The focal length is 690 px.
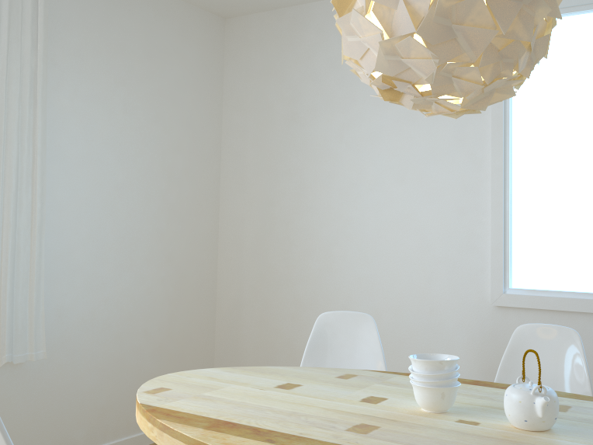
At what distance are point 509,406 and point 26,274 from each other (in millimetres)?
2408

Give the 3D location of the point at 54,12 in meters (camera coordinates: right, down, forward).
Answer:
(-1.25, -1.08, 3.55)

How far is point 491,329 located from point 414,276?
0.51 metres

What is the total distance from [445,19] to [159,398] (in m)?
1.41

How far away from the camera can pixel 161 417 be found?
6.45 ft

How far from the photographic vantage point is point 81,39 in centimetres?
368

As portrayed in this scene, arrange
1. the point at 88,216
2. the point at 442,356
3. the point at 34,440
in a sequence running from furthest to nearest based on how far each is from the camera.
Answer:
the point at 88,216 > the point at 34,440 > the point at 442,356

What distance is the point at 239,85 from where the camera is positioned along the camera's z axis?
457 centimetres

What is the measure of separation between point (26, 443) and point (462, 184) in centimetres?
257

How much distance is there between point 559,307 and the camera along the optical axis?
10.9 ft

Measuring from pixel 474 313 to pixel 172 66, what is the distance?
2325 mm

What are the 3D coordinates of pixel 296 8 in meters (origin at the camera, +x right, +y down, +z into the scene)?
(0.00, -1.37, 4.33)

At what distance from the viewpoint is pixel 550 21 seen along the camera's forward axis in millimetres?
1823

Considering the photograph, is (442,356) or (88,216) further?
(88,216)

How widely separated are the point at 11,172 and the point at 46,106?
0.39m

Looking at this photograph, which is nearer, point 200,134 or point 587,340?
point 587,340

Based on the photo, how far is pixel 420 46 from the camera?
1689 millimetres

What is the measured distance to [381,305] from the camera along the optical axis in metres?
3.93

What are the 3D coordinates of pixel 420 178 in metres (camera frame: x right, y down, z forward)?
(0.69, -0.25, 3.82)

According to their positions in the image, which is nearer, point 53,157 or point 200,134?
point 53,157

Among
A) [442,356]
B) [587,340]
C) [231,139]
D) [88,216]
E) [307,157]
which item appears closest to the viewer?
[442,356]

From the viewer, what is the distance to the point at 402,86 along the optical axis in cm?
181

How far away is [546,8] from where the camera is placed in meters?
1.70
